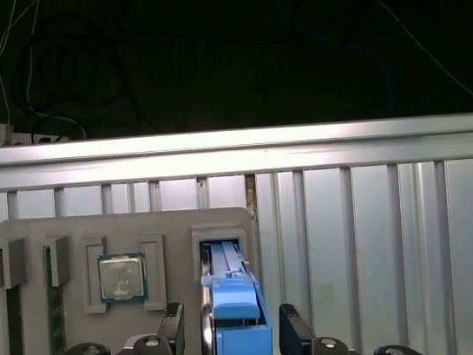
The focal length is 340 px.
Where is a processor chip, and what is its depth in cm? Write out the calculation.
Position in the image: (121, 271)
Opposite edges: (120, 256), (124, 301)
Apparent size = √((124 − 120)² + (301 − 256)²) = 45 px
Actual size ≈ 3.6 cm
Depth = focal length × actual size / apparent size = 340 × 3.6 / 45 = 27.2 cm
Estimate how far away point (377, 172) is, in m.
0.287
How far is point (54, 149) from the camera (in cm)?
28.6
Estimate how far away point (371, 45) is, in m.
1.131
